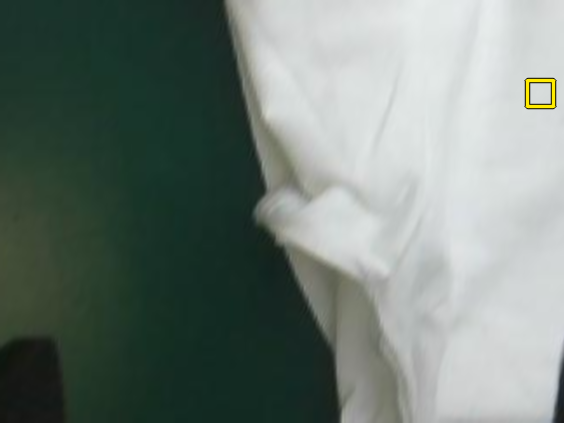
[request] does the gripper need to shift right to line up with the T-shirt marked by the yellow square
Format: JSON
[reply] {"answer": true}
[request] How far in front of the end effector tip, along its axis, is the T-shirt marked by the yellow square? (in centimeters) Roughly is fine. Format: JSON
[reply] {"answer_cm": 16}
